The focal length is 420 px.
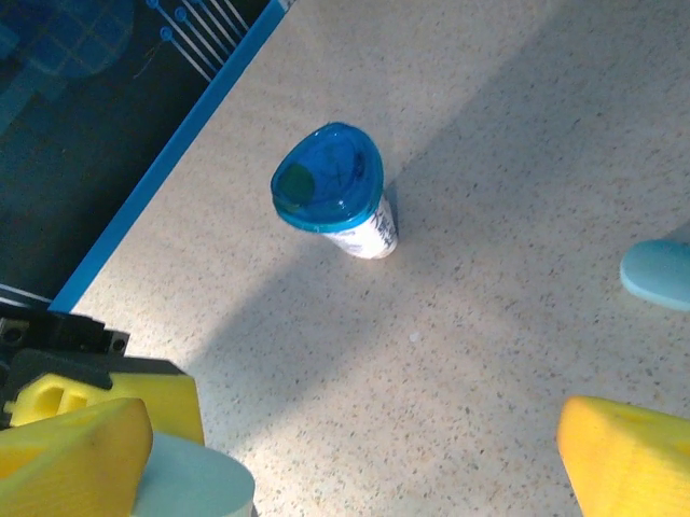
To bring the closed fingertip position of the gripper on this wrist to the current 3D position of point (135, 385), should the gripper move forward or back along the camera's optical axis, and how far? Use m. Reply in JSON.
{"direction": "forward", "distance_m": 0.048}

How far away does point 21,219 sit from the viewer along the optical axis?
0.57 m

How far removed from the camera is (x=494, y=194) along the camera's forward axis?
38.1 cm

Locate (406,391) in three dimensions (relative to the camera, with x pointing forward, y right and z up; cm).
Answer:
(34.5, 4.9, -10.5)

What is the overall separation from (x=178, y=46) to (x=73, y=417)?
0.69 meters

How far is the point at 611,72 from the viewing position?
1.243 ft

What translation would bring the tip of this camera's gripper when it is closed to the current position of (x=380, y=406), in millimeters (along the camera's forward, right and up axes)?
(257, 26, -85)

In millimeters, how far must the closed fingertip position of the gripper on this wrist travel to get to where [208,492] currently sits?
40

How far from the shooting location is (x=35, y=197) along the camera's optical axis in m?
0.58

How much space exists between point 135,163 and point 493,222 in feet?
1.82

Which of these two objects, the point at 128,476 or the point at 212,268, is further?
the point at 212,268

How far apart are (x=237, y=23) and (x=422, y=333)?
0.61m

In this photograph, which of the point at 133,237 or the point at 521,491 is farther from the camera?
the point at 133,237

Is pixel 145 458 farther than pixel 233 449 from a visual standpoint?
No

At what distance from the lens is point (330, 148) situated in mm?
351

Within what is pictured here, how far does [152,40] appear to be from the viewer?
0.61 meters

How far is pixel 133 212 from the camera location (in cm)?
63.3

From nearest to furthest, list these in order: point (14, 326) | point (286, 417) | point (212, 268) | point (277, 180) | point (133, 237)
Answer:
point (14, 326), point (277, 180), point (286, 417), point (212, 268), point (133, 237)

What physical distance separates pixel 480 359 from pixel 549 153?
0.19m

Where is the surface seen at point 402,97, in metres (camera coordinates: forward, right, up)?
(0.478, 0.064, 0.188)

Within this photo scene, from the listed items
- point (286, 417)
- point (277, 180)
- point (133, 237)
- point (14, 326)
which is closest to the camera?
point (14, 326)

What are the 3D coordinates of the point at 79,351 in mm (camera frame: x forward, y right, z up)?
(176, -113, -37)

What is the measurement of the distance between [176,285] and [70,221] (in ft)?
0.80

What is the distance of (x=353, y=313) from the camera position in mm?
396

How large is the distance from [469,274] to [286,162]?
0.595ft

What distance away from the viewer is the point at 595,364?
0.29m

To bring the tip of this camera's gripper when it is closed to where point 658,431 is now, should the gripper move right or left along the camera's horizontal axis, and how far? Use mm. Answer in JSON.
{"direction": "right", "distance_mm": 52}
